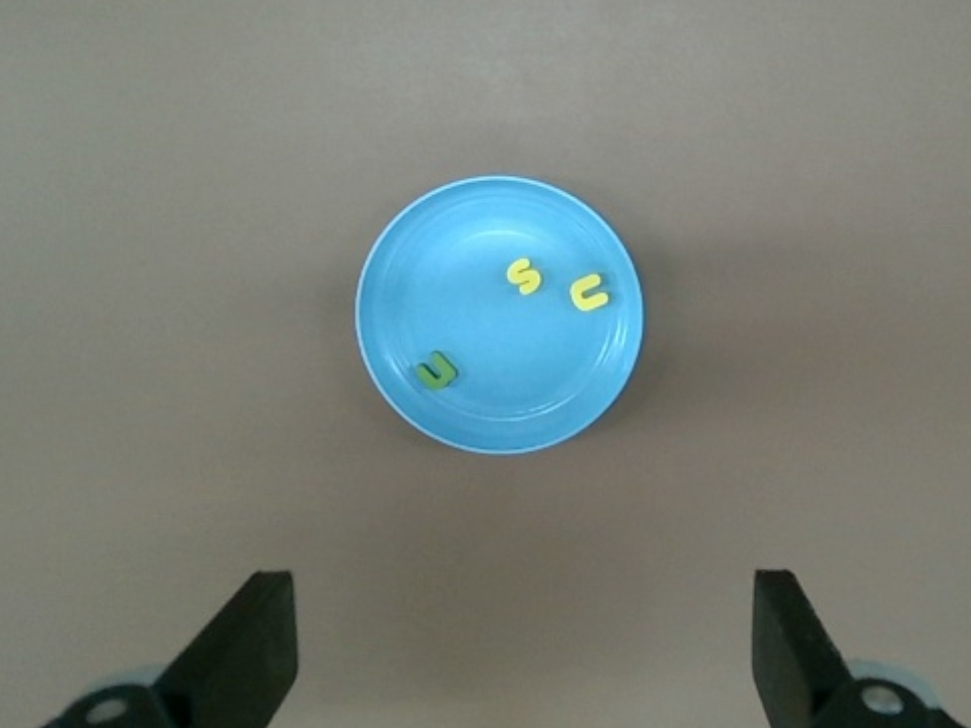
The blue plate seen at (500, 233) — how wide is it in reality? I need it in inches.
7.9 inches
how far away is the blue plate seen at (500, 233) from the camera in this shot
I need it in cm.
54.7 centimeters
